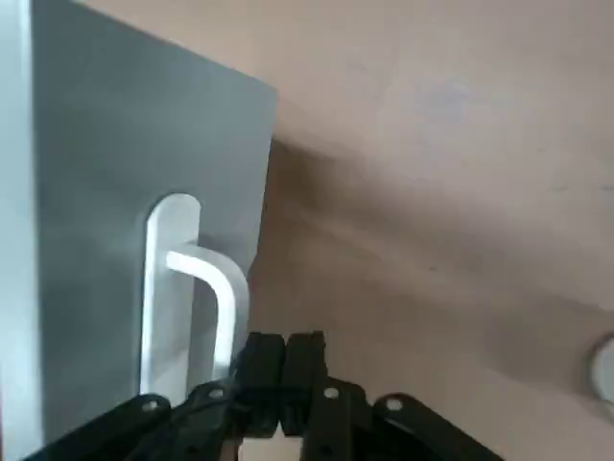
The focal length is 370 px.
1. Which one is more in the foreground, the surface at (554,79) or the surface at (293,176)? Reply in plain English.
The surface at (554,79), by the look of it.
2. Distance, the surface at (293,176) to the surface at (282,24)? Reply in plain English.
0.148 meters
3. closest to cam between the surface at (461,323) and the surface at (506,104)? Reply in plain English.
The surface at (506,104) is closer to the camera.
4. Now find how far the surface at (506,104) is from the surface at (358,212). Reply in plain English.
They're about 0.163 meters apart.
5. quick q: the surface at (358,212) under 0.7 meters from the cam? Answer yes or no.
yes
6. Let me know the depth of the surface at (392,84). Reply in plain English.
0.344 meters, roughly.
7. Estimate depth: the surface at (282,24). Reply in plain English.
That's 0.362 meters.
